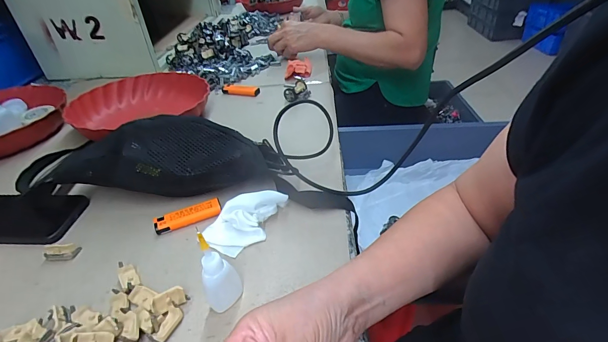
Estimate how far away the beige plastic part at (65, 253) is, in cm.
39.5
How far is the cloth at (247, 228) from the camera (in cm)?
39.9
